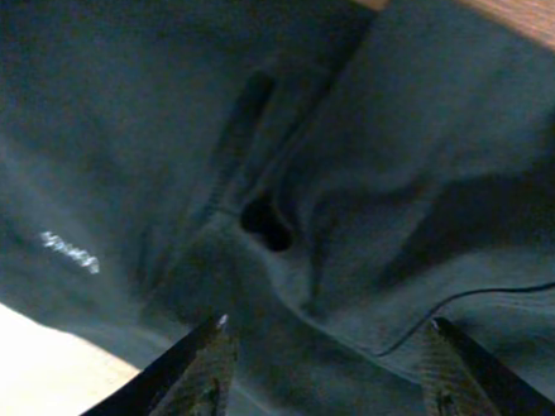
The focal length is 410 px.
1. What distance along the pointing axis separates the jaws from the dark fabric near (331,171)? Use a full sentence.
Along the tool axis, the dark fabric near (331,171) sits beyond the tool tip by 3.4 in.
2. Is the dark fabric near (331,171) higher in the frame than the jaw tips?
Yes.
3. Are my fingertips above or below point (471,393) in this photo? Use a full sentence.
The fingertips appear above point (471,393) in the photo.
